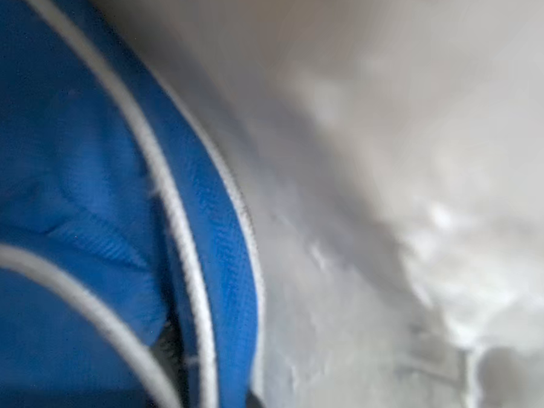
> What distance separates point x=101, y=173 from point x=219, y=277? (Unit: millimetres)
39 mm
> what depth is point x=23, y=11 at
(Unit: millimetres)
97 mm
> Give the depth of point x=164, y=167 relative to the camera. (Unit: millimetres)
93 mm
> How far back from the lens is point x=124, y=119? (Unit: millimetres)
95 mm
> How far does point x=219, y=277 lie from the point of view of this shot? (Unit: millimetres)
92 mm
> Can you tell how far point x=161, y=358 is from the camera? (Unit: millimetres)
86 mm
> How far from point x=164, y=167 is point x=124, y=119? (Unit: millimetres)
16 mm
